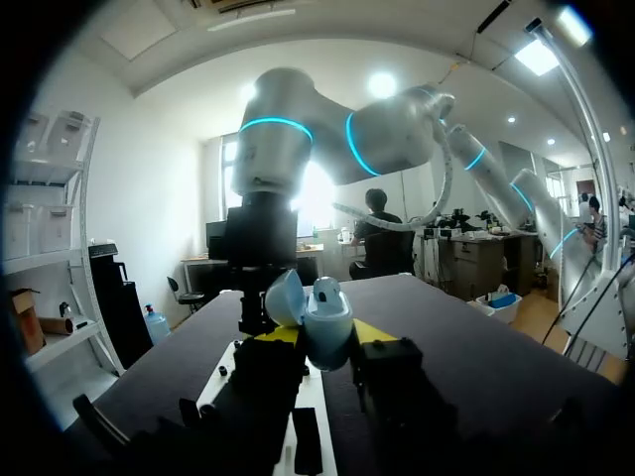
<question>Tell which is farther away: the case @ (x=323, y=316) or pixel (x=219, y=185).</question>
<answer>Pixel (x=219, y=185), it's more distant.</answer>
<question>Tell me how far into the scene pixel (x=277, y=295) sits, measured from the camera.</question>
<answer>It's 10 cm away.</answer>
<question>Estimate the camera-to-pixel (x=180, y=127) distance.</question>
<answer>Roughly 193 cm from the viewpoint.</answer>
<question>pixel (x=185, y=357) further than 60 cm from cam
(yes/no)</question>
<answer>No.</answer>
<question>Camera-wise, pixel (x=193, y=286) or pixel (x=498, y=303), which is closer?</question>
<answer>The nearer one is pixel (x=498, y=303).</answer>
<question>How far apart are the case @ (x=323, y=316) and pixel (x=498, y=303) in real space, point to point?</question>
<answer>Roughly 160 cm.</answer>
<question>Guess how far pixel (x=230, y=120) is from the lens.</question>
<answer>224 cm or so.</answer>
